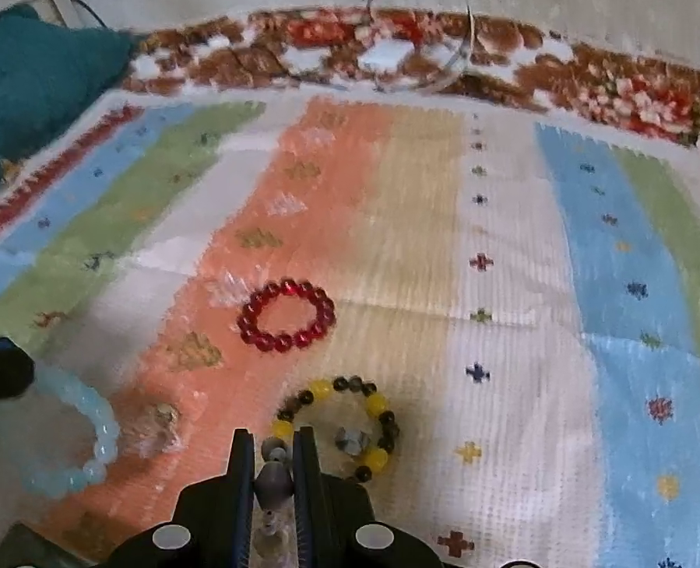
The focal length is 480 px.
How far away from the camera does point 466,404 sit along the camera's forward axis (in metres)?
0.287

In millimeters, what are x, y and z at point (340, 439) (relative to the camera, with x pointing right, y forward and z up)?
(-4, 266, -89)

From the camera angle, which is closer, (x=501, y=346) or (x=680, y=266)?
(x=501, y=346)

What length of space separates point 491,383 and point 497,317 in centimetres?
6.2

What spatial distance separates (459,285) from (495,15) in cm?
73.9

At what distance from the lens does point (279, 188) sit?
489 mm

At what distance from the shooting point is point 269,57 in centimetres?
82.7

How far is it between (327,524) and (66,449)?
25.1 cm

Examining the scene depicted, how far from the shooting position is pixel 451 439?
0.268 metres

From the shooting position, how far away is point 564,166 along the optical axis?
0.532 metres

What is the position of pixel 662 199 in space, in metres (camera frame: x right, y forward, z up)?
(0.386, 0.492, 0.112)

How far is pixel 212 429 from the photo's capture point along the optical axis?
10.69 inches

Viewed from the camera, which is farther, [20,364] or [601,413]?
[601,413]

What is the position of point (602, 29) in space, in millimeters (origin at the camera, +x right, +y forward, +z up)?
(538, 791, 531)

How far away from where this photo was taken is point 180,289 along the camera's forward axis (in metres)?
0.371

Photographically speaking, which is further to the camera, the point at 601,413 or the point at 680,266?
the point at 680,266

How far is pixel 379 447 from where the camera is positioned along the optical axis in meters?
0.264

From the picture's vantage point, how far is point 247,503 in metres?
0.087

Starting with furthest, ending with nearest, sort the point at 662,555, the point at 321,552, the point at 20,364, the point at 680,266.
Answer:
the point at 680,266 > the point at 662,555 > the point at 20,364 > the point at 321,552

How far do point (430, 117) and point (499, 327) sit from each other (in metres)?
0.386

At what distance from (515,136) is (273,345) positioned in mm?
449

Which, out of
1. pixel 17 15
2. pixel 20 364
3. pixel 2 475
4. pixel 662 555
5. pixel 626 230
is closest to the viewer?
pixel 20 364

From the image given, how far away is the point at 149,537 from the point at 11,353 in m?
0.106
